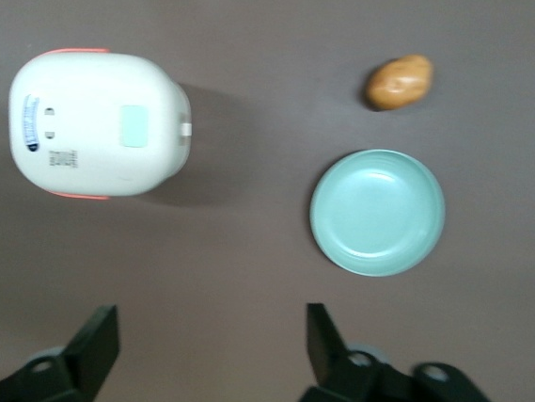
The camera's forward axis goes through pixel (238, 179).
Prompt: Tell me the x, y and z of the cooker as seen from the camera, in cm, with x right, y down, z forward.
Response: (-15.3, -6.0, 39.3)

